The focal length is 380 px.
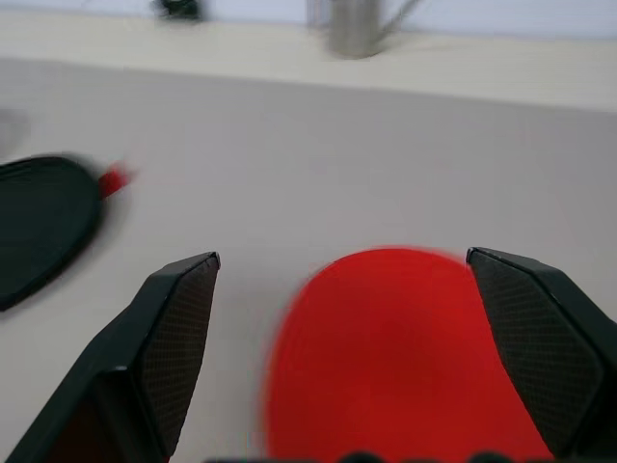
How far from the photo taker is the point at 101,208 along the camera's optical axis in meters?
0.313

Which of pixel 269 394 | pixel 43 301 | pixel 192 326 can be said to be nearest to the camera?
pixel 192 326

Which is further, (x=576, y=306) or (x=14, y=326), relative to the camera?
(x=14, y=326)

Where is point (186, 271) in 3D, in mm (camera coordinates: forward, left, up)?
(82, 25, -9)

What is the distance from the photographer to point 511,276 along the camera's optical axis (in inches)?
3.26

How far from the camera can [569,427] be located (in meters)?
0.065

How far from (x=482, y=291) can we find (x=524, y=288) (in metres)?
0.022

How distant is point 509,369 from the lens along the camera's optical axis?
0.083m

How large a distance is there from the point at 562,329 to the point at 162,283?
75 mm

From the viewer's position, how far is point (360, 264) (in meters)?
0.248

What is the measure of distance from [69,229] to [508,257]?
11.79 inches

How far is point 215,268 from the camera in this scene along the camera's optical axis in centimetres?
10.3

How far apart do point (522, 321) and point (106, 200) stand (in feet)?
1.094

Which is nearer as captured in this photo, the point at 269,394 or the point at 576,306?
the point at 576,306

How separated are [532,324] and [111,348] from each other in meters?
0.078

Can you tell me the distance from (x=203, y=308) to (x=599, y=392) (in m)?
0.078

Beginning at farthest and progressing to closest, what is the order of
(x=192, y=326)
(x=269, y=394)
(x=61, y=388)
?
(x=269, y=394), (x=192, y=326), (x=61, y=388)

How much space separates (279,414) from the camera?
0.182 m

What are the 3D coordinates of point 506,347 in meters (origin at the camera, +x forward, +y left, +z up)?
(0.085, -0.046, -0.026)

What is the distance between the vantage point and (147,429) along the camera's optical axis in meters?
0.064

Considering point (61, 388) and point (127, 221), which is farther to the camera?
point (127, 221)

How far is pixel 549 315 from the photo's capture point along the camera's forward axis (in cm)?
6.9

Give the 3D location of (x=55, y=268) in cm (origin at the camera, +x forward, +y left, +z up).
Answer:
(26.6, 17.5, -2.7)
